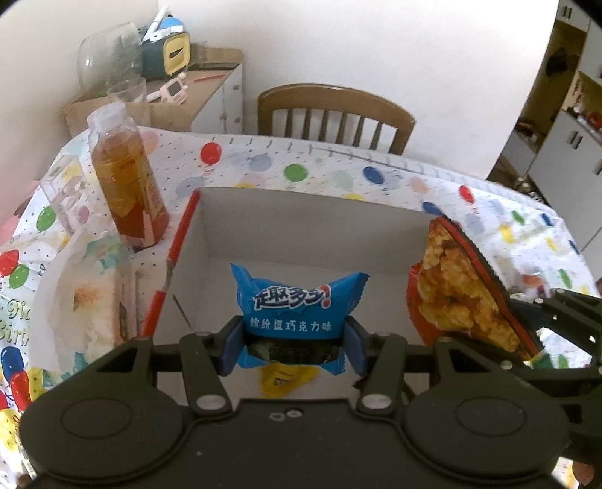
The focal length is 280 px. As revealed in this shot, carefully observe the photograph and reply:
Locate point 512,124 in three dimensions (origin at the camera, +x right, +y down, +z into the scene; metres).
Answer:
(1.031, -0.629, 0.927)

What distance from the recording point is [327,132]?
0.800m

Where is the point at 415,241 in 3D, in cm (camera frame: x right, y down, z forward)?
(13.1, -1.6, 28.9)

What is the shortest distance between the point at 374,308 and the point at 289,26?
990 millimetres

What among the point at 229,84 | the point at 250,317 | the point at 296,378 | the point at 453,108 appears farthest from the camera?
the point at 453,108

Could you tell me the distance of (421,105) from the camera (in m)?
0.962

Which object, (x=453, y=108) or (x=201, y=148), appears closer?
(x=201, y=148)

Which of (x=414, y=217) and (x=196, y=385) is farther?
(x=414, y=217)

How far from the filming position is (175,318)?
21.6cm

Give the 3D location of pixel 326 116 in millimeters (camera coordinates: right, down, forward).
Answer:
(87, -405, 741)

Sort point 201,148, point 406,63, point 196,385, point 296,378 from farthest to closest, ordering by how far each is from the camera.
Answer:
point 406,63
point 201,148
point 296,378
point 196,385

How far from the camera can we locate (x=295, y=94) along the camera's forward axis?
25.91 inches

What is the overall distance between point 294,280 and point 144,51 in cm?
75.5

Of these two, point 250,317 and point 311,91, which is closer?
point 250,317

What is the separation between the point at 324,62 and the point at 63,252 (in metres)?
1.036

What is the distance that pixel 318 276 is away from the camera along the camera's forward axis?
324 millimetres

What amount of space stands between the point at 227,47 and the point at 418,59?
28.53 inches

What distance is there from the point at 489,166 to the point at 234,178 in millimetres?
1355

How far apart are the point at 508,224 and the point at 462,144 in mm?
850

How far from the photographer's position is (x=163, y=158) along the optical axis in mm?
413

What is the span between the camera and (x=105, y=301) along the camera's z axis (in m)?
0.200

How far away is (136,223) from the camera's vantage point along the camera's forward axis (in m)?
0.290

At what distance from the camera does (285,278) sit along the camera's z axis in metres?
0.318
